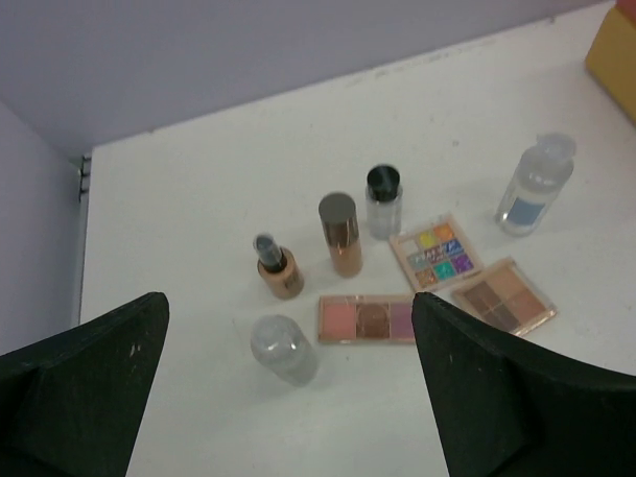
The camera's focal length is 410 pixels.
1. To push the pink palette at pixel (364, 318) toward the brown palette at pixel (502, 295), which side of the pink palette at pixel (364, 318) does my hand go on, right or left, from the camera's view? Format: JSON
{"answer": "left"}
2. If a grasp were aimed at the exact centre of this view, on which side of the colourful palette at pixel (438, 252) would the gripper close, right or left? Format: JSON
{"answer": "left"}
3. If a robot wrongly reported which side of the pink palette at pixel (364, 318) the brown palette at pixel (502, 295) is on, what did it report, left or right? Format: JSON
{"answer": "left"}
